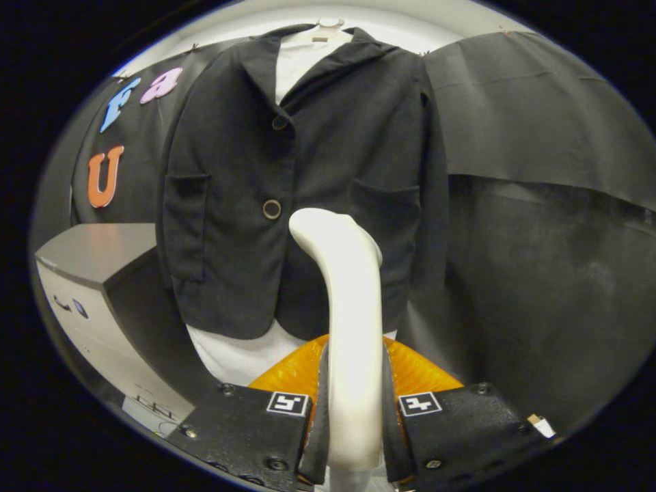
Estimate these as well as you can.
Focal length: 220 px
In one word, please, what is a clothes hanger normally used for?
Hanging
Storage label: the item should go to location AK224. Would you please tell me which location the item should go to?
Location AK224
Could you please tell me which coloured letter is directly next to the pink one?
The blue letter F is next to the pink letter.
Which has the larger distance to the camera, the white curved plastic steamer handle at (347, 301) or the surface at (247, 341)? Return JSON.
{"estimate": "surface at (247, 341)"}
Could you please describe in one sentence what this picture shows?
A gripper holds a curved white object in front of a dark buttoned jacket on a hanger, with dark fabric, colourful letters and a grey cabinet around it.
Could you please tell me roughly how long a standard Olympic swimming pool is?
50 metres
Judge whether the black buttoned jacket at (299, 171) lies more than 53cm away from the camera. Return JSON.
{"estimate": false}
